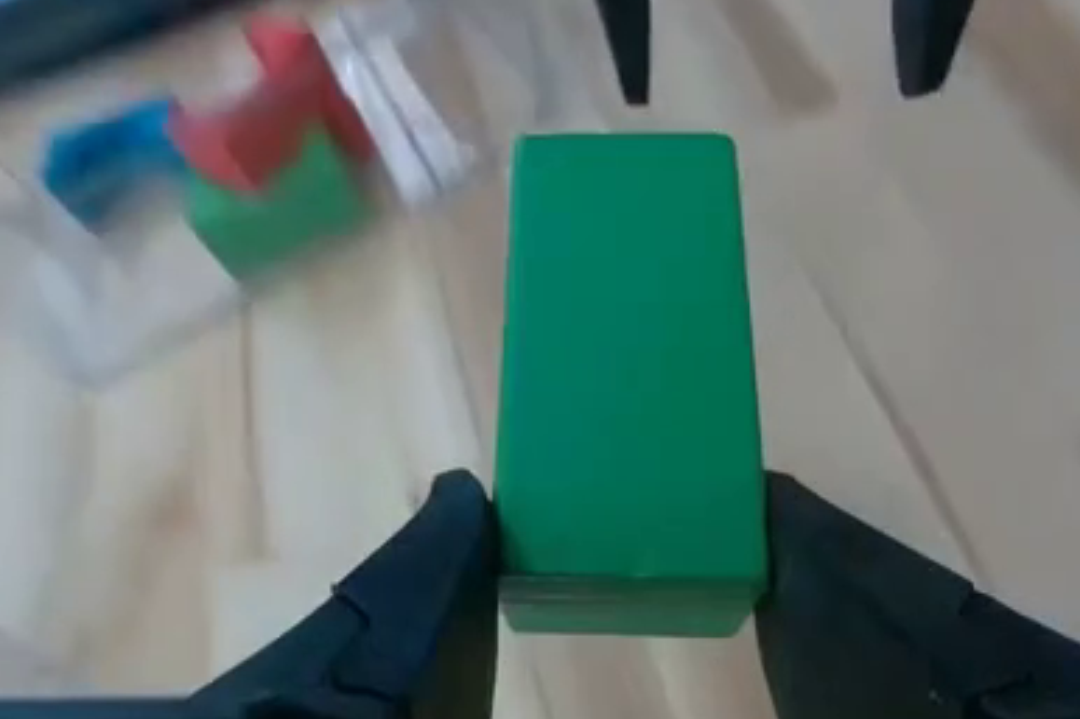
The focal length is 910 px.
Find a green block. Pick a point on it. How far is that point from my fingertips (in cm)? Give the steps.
Where the fingertips would meet: pixel (619, 526), depth ≈ 11.0 cm
Green block: pixel (628, 373), depth ≈ 10.6 cm
Forward = object depth - fingertip depth = 10.6 - 11.0 = -0.4 cm
Right of the fingertips ≈ 0.1 cm
Down from the fingertips ≈ -1.8 cm
Straight-line distance = sqrt(forward^2 + right^2 + down^2) = sqrt((-0.4)^2 + 0.1^2 + (-1.8)^2) = 1.8 cm
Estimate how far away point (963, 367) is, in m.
0.273
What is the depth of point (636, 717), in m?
0.242
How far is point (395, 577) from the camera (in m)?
0.077
